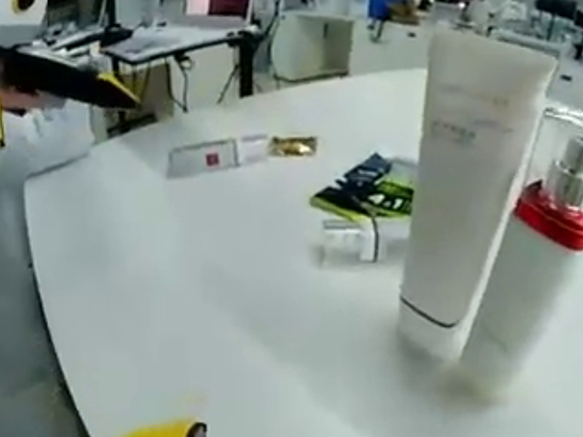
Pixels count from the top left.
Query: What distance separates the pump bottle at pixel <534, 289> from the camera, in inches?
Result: 5.5 in.
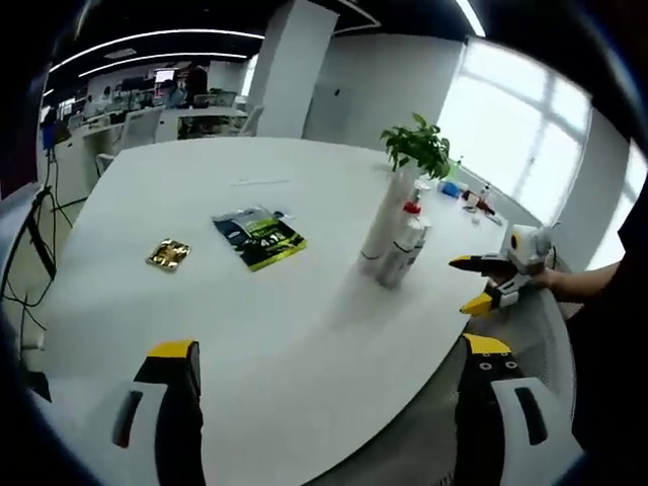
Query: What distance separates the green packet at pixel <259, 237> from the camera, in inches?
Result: 14.3 in.
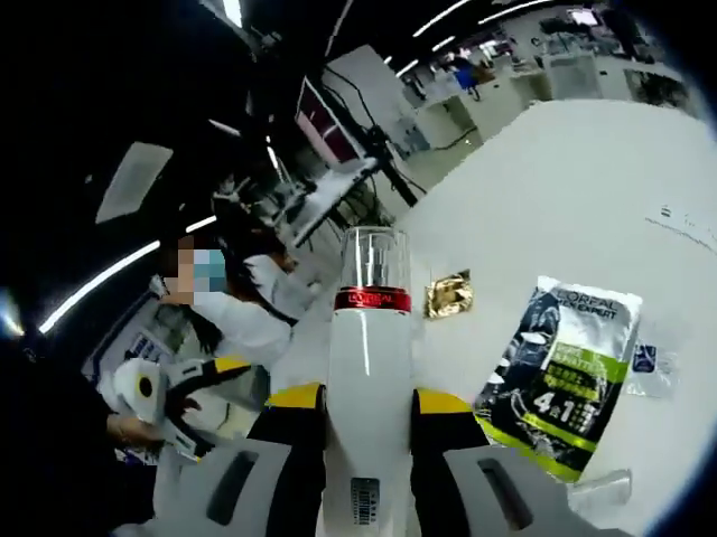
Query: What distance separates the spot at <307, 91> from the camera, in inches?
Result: 15.1 in.
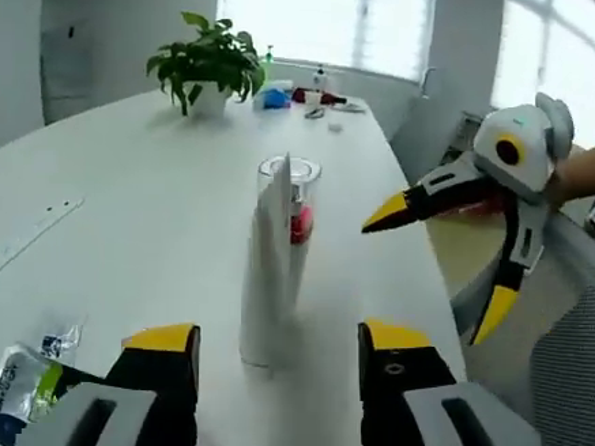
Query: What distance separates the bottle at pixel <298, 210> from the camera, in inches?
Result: 7.7 in.
